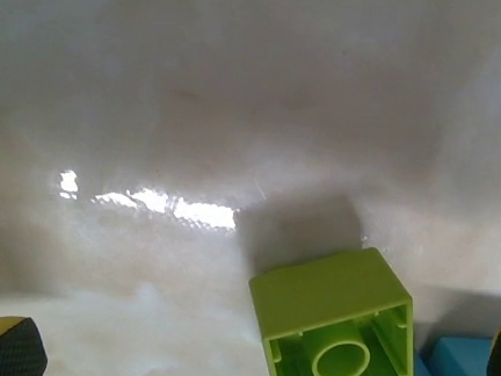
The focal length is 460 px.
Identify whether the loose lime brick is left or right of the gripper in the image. right
